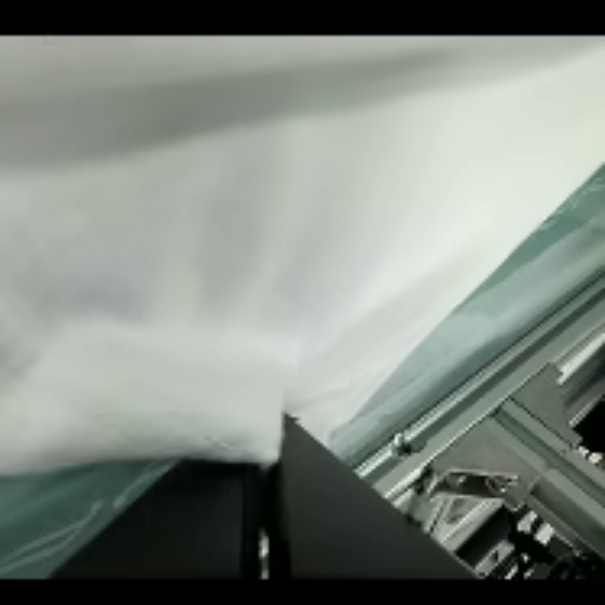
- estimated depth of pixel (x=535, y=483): 0.27 m
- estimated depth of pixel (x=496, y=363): 0.29 m
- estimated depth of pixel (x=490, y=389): 0.28 m
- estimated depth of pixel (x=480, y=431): 0.27 m
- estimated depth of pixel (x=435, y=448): 0.26 m
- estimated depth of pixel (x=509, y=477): 0.27 m
